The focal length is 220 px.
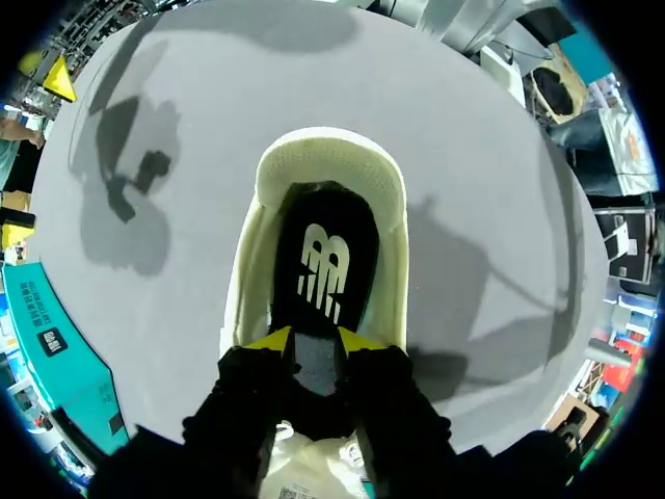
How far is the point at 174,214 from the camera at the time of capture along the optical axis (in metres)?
0.167

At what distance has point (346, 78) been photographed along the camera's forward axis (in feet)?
0.537

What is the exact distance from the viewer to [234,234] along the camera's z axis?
170 millimetres

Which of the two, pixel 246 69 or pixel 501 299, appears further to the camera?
pixel 501 299

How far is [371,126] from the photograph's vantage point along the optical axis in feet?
0.549

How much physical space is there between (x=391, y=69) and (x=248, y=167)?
177mm

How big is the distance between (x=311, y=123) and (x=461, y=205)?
0.154 m

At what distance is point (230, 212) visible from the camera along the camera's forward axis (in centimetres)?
16.9

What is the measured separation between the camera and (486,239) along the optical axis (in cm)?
17.6

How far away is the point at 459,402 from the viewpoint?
187 mm

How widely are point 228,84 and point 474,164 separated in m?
0.261

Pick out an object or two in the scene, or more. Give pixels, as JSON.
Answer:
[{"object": "black insole", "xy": [322, 270]}]

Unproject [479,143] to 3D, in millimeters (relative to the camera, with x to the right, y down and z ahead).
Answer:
(162, -110, 170)

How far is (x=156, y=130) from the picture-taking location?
0.526 feet

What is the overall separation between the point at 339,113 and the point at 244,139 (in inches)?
3.36

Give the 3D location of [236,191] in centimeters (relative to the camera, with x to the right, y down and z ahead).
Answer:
(-7.4, -4.7, 16.8)
